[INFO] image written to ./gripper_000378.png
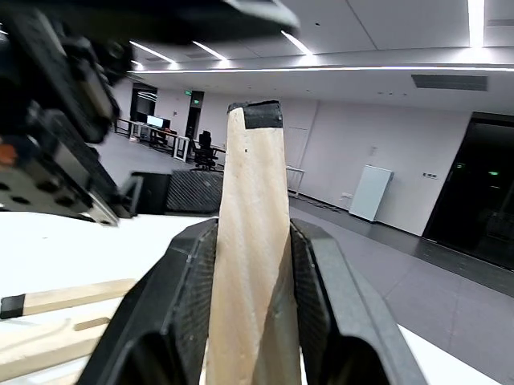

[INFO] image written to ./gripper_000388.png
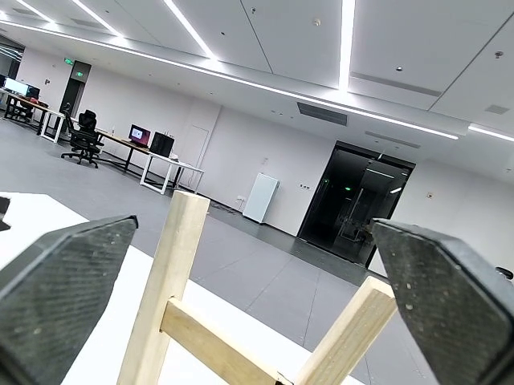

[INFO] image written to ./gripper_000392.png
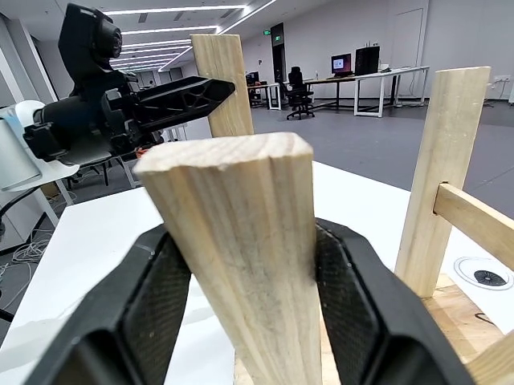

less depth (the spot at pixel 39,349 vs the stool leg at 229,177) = The stool leg at 229,177
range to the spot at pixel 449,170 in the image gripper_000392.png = 197 millimetres
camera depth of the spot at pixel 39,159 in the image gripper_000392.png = 190 millimetres
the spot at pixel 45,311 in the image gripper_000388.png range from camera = 54 millimetres
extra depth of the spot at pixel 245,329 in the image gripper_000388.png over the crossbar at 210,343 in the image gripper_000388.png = 273 millimetres
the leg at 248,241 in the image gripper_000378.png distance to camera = 90 millimetres
